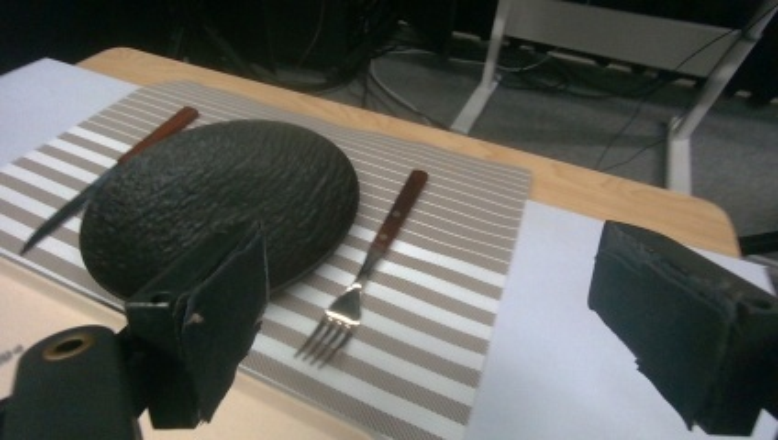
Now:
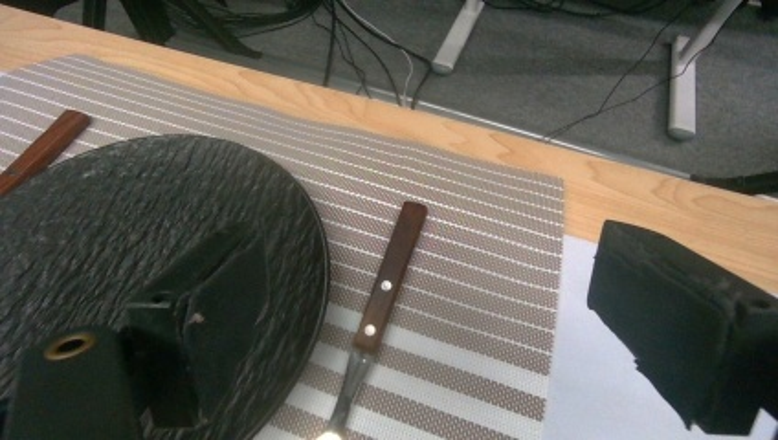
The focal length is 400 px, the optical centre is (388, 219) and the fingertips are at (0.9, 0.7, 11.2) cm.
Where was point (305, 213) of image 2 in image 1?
[344, 167]
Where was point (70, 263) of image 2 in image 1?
[181, 191]
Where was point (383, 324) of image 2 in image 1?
[392, 237]
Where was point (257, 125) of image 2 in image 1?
[311, 126]
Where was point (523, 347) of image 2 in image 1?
[490, 258]
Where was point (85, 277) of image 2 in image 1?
[190, 200]
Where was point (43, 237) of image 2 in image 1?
[164, 175]
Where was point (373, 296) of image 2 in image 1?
[387, 220]
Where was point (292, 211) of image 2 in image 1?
[335, 166]
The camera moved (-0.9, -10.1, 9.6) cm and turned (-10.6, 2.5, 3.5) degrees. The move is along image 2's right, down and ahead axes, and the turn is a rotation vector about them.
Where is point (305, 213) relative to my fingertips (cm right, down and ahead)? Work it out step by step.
Match in image 1: (344, 167)
Lens distortion: small
Corrected for the turn = (344, 167) rotated by (10.6, -2.5, -3.5) degrees = (318, 92)
Parallax in y = 92 - 213 = -121 px
Pixels from centre = 92 - 219 = -127 px
Depth = (focal length * move down - pixels from centre * move ahead) / parallax = (400 * (-10.1) - (-127) * 9.6) / (-121) = (-4040 - (-1219.2)) / (-121) = -2820.8 / (-121) = 23.3 cm
Right of the camera = (x - centre x) * depth / focal length = (305 - 388) * 23.3 / 400 = -4.8 cm
Down from the camera = (y - centre y) * depth / focal length = (213 - 219) * 23.3 / 400 = -0.3 cm
Offset = (right, down, depth) - fingertips = (-4.8, -0.3, 23.3) - (0.9, 0.7, 11.2) = (-5.7, -1.0, 12.1) cm
Between the fingers? no
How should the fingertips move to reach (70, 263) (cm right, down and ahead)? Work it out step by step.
Match in image 1: (181, 191)
Lens distortion: small
Corrected for the turn = (181, 191) rotated by (10.6, -2.5, -3.5) degrees = (148, 127)
Parallax in y = 127 - 263 = -136 px
Pixels from centre = 127 - 219 = -92 px
Depth = (focal length * move down - pixels from centre * move ahead) / parallax = (400 * (-10.1) - (-92) * 9.6) / (-136) = (-4040 - (-883.2)) / (-136) = -3156.8 / (-136) = 23.2 cm
Right of the camera ~ -18.6 cm
Down from the camera ~ 2.6 cm
Offset = (right, down, depth) - fingertips = (-18.6, 2.6, 23.2) - (0.9, 0.7, 11.2) = (-19.5, 1.9, 12.0) cm
Between the fingers? no
